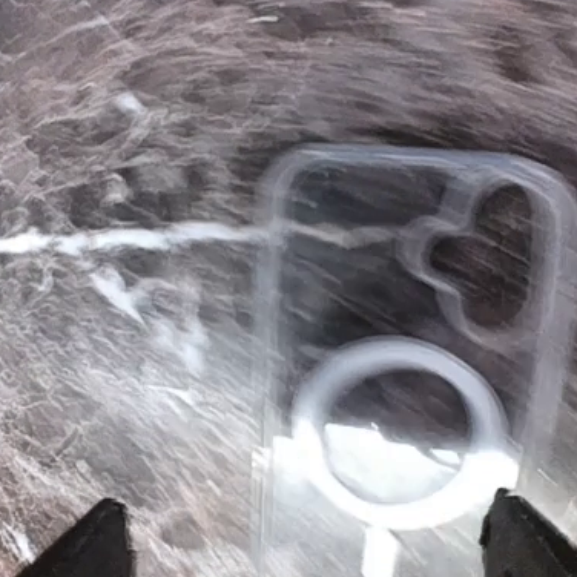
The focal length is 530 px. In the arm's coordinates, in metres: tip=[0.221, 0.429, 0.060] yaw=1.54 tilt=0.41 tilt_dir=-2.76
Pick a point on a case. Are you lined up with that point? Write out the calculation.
Case: pixel (415, 339)
Spot straight below the gripper: (339, 438)
Error right in the picture: about 0.020 m
Error up in the picture: about 0.030 m
Picture right, in the arm's axes = (cos(yaw), sin(yaw)) = (cos(1.54), sin(1.54)) = (0.031, 1.000)
Picture up, in the arm's axes = (-sin(yaw), cos(yaw)) = (-1.000, 0.031)
Move = error right * picture right + error up * picture up = 0.020 * (0.031, 1.000) + 0.030 * (-1.000, 0.031) = (-0.029, 0.021) m
New position = tip + move = (0.221, 0.429) + (-0.029, 0.021) = (0.192, 0.450) m
Distance to move = sqrt((-0.029)^2 + 0.021^2) = 0.036 m
Lined up (within 0.02 m)? 0.036 >= 0.02, so no
